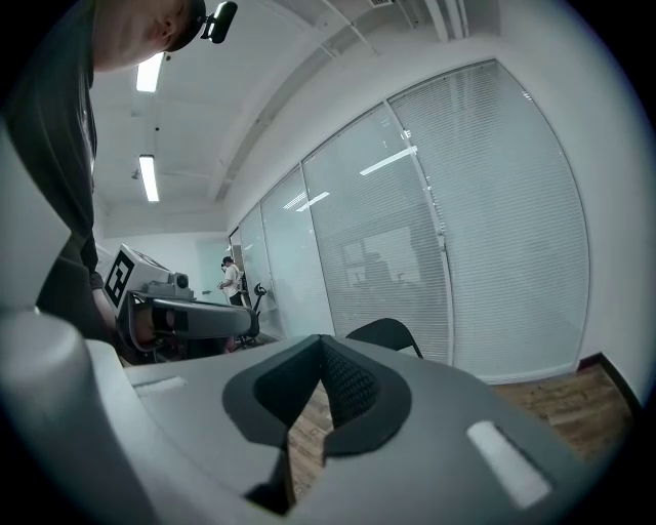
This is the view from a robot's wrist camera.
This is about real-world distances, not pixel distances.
A straight line from pixel column 408, row 290 to pixel column 249, row 209 would be 3.04 m long.
Measured point to point, pixel column 290, row 329 and pixel column 205, row 201 are 4.19 m apart.
Relative to the camera, pixel column 429, row 279 sits at a depth of 1.01 m.
